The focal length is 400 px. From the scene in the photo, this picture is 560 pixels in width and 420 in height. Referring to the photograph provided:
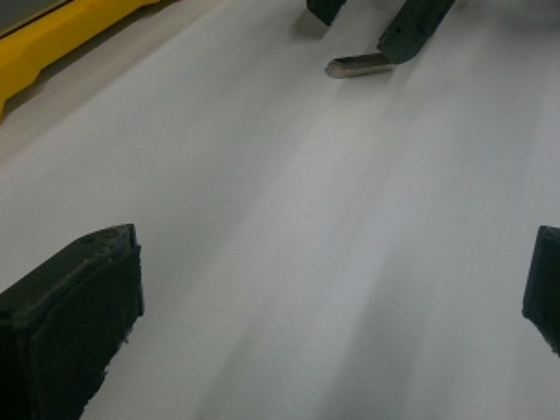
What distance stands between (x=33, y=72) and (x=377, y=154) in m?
0.172

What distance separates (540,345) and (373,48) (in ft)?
0.618

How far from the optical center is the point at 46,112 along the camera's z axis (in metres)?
0.202

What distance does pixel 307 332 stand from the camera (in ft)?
0.471

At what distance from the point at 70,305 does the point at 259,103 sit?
164 mm

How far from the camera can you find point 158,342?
0.140 meters

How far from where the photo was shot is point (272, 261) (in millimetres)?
160

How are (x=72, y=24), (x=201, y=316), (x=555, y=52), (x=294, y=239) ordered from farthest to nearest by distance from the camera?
(x=555, y=52) > (x=72, y=24) > (x=294, y=239) > (x=201, y=316)

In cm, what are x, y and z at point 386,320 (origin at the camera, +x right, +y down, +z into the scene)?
(4.0, 4.1, 14.7)

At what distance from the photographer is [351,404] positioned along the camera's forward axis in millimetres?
130

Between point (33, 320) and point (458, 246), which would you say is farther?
point (458, 246)

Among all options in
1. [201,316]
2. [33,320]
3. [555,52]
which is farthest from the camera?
[555,52]

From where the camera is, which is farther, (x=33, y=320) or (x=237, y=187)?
(x=237, y=187)

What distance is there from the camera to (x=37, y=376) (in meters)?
0.061

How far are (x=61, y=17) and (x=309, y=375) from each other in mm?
207

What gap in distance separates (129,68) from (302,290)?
15.9 cm

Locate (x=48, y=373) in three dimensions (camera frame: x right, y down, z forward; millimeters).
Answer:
(-36, 26, 63)

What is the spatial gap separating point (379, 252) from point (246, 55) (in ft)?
0.471

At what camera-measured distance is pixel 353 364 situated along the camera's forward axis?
13.8 cm

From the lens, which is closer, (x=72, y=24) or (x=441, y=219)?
(x=441, y=219)

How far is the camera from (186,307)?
148mm

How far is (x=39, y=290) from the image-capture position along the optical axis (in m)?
0.065

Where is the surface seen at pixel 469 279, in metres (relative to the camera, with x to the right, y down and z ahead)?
(0.077, 0.028, 0.158)
